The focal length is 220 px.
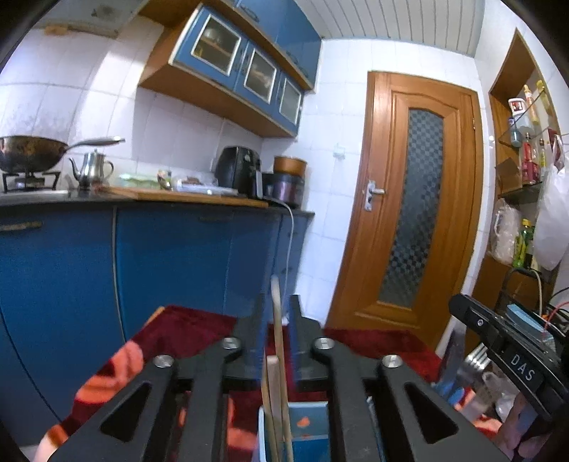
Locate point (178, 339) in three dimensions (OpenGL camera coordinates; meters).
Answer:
(-0.157, -0.150, -0.292)

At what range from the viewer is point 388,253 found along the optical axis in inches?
47.73

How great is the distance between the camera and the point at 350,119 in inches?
50.50

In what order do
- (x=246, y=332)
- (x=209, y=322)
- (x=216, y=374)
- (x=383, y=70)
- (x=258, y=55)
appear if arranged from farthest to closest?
(x=383, y=70) > (x=258, y=55) > (x=209, y=322) > (x=246, y=332) > (x=216, y=374)

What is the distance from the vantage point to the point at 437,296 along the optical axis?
3.605ft

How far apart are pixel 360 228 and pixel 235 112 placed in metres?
1.011

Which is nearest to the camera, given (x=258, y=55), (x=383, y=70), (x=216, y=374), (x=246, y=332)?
(x=216, y=374)

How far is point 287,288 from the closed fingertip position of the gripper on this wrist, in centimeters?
137.3

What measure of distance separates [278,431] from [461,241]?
56.92 inches

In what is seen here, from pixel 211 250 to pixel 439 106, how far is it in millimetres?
1597

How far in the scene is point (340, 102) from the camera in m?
1.296

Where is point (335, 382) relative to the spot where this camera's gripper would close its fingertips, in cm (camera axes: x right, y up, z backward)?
(1.7, -0.7, 7.6)

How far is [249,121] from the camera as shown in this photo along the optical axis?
4.017ft

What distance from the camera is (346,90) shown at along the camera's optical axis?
4.132ft

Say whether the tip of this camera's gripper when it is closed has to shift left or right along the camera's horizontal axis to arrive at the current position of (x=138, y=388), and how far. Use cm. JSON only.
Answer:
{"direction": "left", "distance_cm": 4.4}

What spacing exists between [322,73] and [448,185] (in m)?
1.238

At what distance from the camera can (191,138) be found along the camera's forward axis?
1066 millimetres

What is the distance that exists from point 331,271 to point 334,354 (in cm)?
144.5

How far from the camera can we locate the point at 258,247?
103.9 cm

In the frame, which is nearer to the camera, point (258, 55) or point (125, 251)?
point (125, 251)

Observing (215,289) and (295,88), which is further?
(295,88)

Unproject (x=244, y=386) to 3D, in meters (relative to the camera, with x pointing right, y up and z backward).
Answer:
(-0.012, -0.048, -0.063)

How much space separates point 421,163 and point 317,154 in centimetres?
71.4

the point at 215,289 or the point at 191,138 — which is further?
the point at 191,138

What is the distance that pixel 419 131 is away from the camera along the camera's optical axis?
3.401 ft

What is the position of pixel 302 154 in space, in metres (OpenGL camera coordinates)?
(0.163, 0.640, -1.486)

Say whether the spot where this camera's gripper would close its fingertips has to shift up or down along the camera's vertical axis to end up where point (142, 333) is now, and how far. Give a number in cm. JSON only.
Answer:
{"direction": "down", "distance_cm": 10.6}
